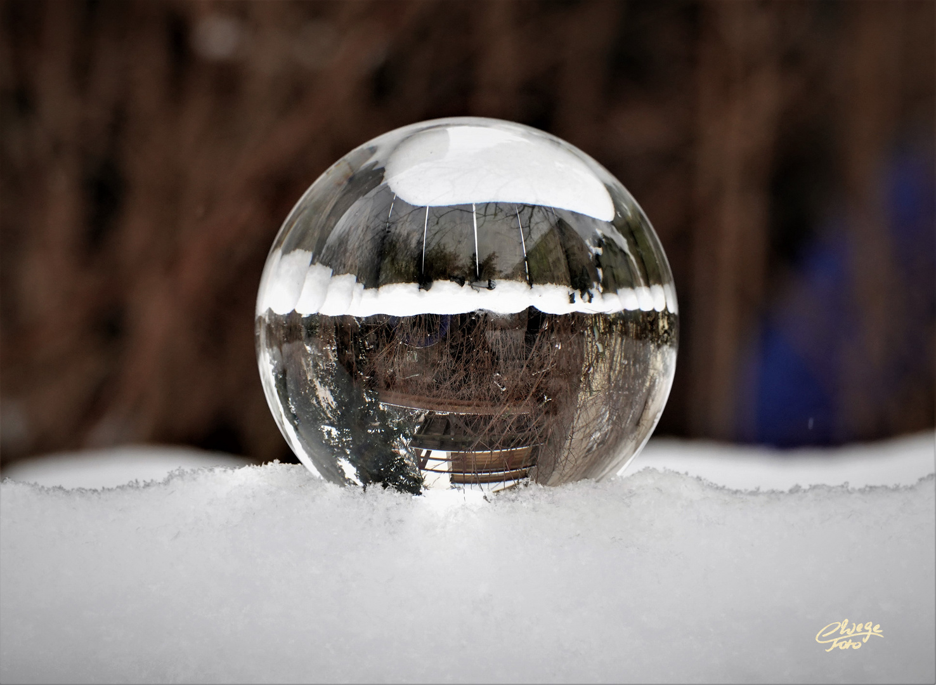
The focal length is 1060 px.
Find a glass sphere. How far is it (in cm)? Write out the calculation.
Position in the image: (465, 315)
Edges: (255, 319), (675, 308)
Size in the image = √((675 - 255)² + (319 - 308)²) = 420 px
Real size ≈ 8.0 cm
Depth = focal length × real size / size in the image = 1060 × 8.0 / 420 = 20.2 cm
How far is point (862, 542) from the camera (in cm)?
19.8
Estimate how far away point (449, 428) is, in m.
0.198
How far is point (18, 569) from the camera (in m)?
0.191
